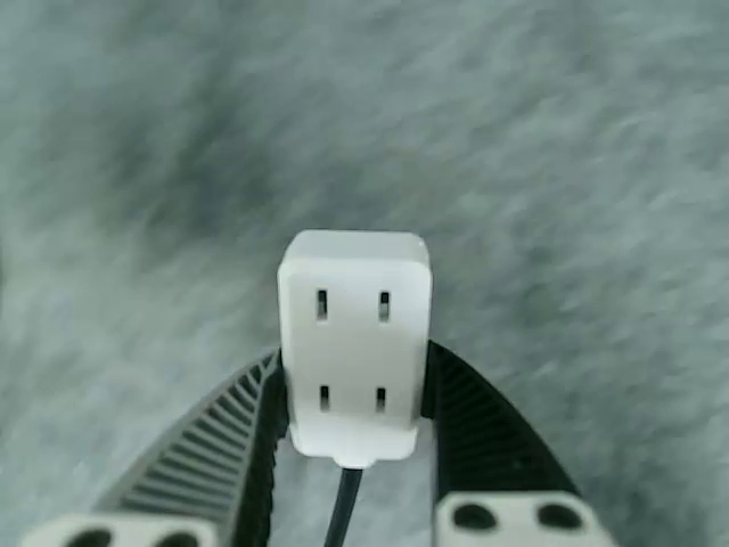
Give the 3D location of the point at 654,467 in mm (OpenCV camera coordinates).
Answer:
(108, 69, 185)

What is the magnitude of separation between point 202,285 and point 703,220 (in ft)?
0.458

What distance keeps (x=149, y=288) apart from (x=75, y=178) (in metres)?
0.035

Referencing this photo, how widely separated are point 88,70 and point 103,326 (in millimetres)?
70

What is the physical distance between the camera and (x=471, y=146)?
132mm

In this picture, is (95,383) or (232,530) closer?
(232,530)

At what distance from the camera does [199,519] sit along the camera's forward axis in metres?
0.076

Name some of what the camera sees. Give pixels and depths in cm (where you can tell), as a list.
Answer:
- grey counter (571, 137): 13.0 cm
- white outlet socket (354, 325): 11.0 cm
- black cord (343, 513)

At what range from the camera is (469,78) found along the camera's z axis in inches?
4.92

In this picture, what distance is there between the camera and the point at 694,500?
19.5 centimetres

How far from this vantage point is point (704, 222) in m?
0.141

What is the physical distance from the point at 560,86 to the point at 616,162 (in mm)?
25

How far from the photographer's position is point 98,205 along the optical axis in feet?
0.449

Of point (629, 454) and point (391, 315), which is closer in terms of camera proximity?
point (391, 315)

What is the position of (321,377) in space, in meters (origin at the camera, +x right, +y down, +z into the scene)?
(-0.007, 0.023, 0.116)

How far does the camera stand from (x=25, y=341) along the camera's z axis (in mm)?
153

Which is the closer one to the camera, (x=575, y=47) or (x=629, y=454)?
(x=575, y=47)

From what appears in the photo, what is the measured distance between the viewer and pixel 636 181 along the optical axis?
0.135 m
